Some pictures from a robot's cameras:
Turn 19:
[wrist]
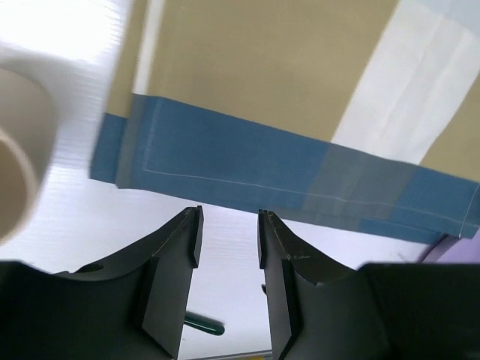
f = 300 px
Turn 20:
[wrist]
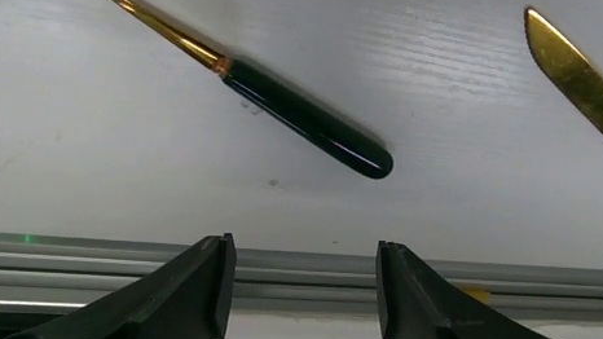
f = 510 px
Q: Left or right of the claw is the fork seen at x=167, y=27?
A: left
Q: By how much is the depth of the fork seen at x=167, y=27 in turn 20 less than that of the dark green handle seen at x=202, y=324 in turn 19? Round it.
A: 7 in
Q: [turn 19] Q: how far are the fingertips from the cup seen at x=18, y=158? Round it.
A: 4 in
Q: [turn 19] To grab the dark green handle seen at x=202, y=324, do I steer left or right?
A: left
